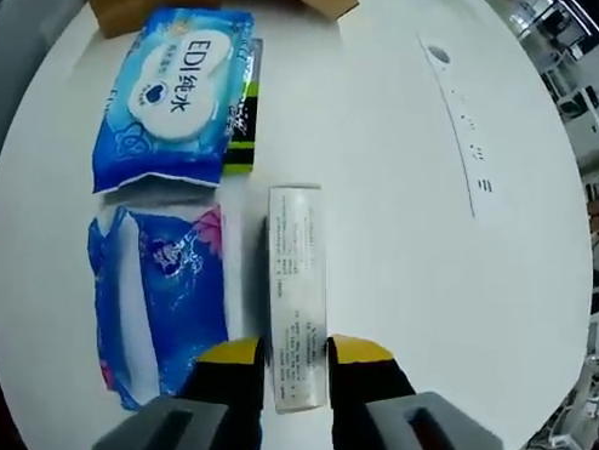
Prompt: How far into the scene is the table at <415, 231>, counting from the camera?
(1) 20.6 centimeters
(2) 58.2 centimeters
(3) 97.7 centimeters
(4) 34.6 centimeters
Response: 1

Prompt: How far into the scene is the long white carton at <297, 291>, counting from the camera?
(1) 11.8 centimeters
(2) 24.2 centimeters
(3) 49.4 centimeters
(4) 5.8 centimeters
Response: 1

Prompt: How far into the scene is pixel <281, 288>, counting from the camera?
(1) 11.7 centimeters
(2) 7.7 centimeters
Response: 1

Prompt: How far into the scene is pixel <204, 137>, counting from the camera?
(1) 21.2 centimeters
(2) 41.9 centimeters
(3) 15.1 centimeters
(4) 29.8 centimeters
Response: 3

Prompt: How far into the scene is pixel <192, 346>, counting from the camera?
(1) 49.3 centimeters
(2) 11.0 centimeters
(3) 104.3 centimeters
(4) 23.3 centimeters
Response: 2

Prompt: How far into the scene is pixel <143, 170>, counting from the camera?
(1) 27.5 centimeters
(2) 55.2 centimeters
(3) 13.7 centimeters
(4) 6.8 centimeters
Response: 3

